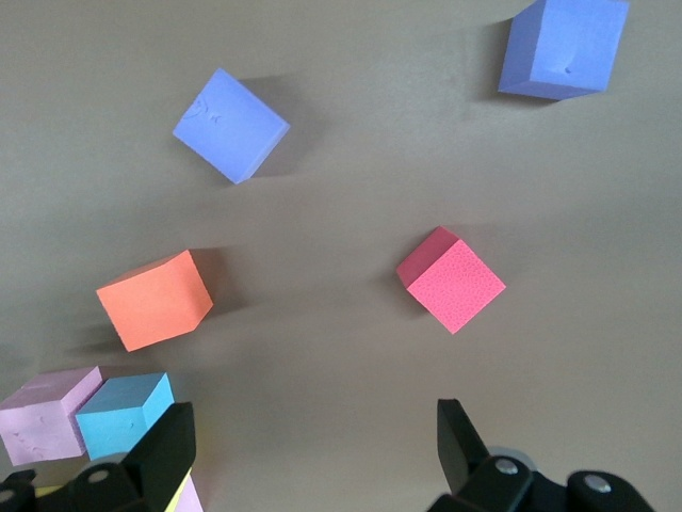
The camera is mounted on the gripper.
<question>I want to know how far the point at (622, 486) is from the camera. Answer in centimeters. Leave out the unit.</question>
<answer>9.4</answer>
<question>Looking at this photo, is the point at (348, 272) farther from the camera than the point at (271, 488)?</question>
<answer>No.</answer>
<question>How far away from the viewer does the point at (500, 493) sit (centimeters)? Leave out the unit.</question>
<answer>9.4</answer>
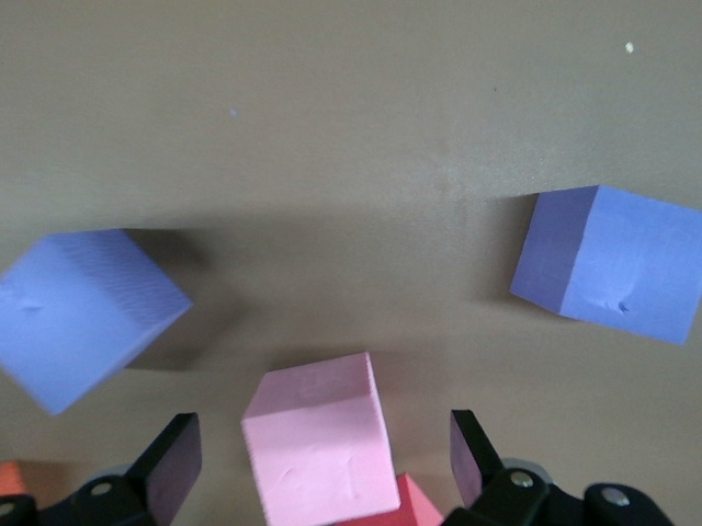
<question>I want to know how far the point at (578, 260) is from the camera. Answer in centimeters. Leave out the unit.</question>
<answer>18.6</answer>
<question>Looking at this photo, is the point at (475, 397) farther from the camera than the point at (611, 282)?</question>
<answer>Yes.</answer>
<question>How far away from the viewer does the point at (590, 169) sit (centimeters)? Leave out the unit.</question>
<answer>23.8</answer>
